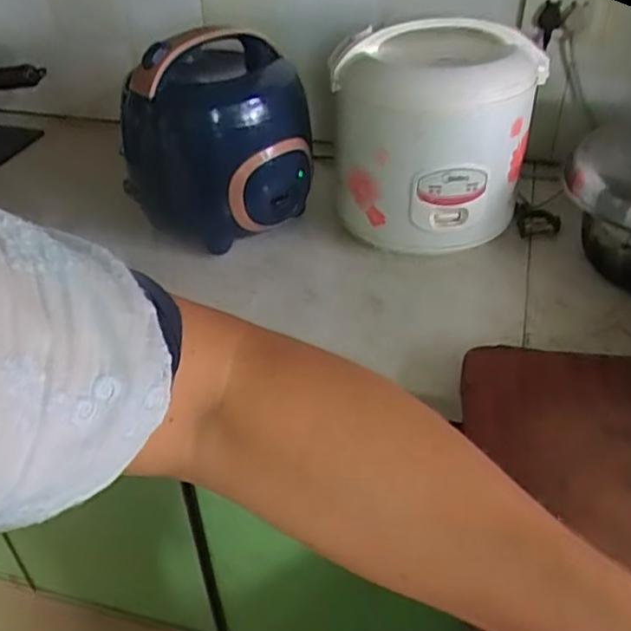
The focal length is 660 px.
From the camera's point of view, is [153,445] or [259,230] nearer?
[153,445]

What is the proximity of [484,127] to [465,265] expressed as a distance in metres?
0.194

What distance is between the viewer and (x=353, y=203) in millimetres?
884

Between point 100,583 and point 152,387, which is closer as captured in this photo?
point 152,387

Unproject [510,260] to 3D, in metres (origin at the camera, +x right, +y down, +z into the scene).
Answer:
(0.270, -0.076, 0.916)

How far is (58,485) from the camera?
0.650 ft

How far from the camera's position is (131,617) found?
1203 millimetres

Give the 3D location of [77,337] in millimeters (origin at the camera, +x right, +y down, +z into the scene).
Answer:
(-71, 7, 198)

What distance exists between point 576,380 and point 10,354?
61.3cm

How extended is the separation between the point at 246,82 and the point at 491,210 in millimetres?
354

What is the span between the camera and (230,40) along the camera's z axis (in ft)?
2.838

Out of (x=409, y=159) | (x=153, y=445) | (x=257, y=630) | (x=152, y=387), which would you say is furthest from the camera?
(x=257, y=630)

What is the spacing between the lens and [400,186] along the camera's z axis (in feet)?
2.652

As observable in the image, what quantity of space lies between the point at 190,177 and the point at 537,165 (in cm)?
59.5

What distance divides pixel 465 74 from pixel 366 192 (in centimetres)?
18.4

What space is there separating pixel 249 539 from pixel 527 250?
58.1cm

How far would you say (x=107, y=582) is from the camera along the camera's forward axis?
1.158 m

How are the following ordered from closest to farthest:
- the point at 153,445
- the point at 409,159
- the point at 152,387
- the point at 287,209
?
the point at 152,387, the point at 153,445, the point at 409,159, the point at 287,209

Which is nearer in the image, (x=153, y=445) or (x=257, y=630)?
(x=153, y=445)

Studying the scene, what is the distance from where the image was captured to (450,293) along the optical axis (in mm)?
927

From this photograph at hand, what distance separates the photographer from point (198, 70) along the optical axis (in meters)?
0.856

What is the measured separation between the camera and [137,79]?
32.78 inches

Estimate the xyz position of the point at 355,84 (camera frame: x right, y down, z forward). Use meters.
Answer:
(0.049, -0.280, 0.804)
